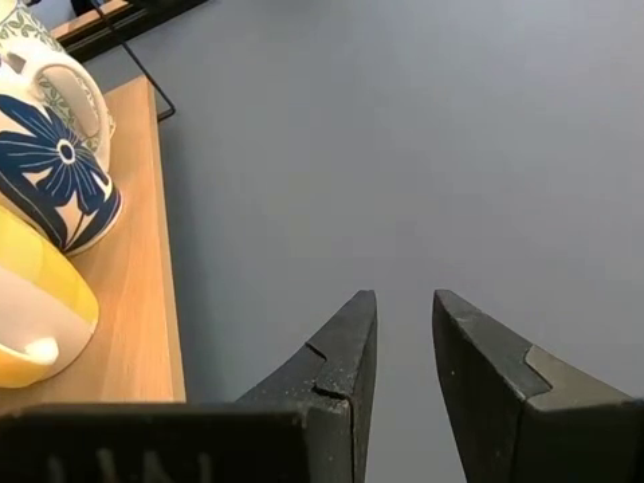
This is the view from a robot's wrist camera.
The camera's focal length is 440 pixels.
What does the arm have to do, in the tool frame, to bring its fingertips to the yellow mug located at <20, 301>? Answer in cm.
left by 18.2 centimetres, then down by 4.5 centimetres, then forward by 9.0 centimetres
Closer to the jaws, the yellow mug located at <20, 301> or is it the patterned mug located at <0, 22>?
the yellow mug
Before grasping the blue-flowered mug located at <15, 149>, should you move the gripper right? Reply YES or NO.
NO
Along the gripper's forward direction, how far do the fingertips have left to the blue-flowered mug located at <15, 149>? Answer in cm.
approx. 14.0 centimetres
